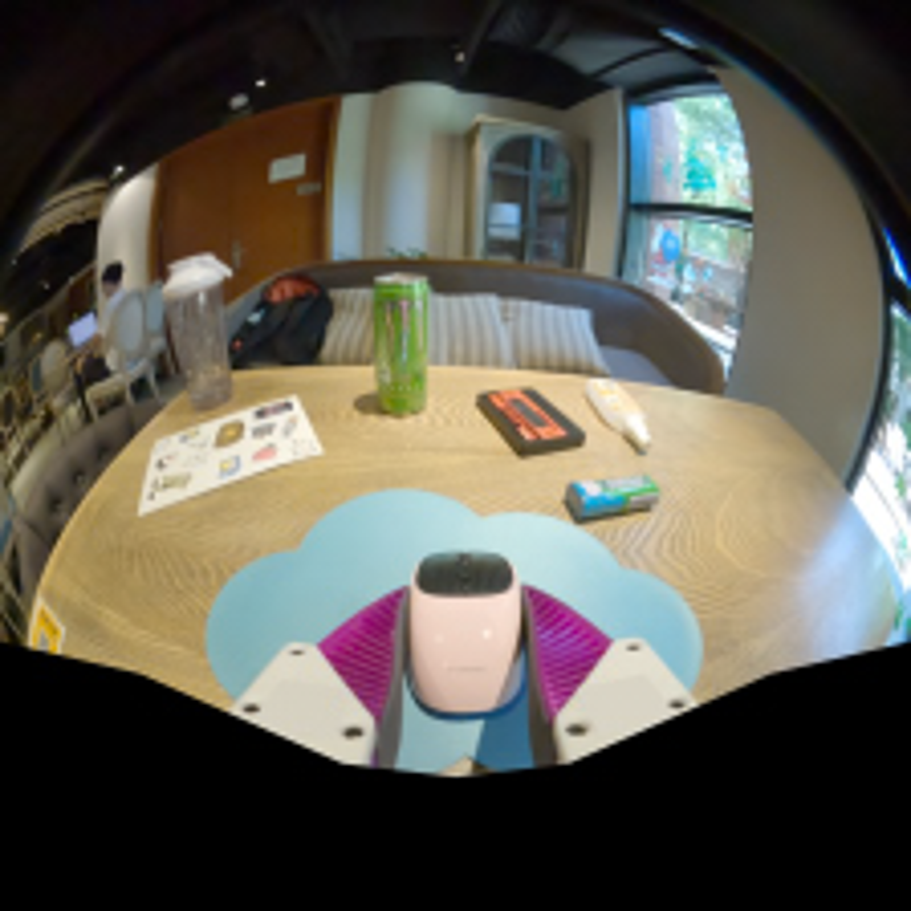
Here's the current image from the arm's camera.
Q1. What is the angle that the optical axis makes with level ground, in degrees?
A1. 35

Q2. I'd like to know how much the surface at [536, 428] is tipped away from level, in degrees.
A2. 0

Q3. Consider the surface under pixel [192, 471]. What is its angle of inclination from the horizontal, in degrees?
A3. 1

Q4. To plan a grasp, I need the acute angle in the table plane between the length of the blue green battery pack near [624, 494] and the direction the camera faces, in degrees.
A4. 80

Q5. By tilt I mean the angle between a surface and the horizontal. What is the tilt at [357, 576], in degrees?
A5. 1

